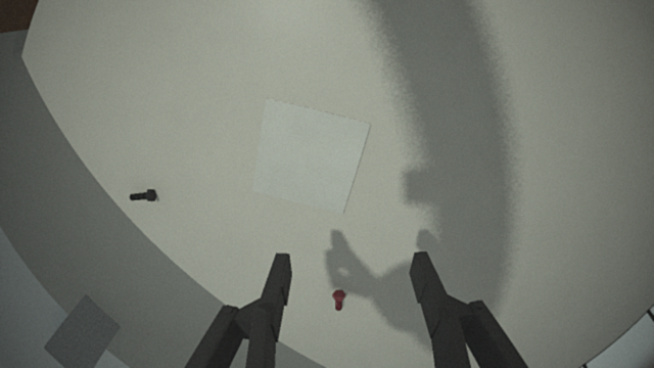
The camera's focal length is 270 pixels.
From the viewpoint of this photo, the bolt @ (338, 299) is 0.26 m away.
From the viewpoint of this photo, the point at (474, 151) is 0.19 m away.
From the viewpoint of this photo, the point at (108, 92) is 0.19 m away.
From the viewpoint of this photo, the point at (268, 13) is 0.16 m away.
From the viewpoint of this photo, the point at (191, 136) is 0.21 m away.
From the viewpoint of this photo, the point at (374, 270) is 0.25 m away.
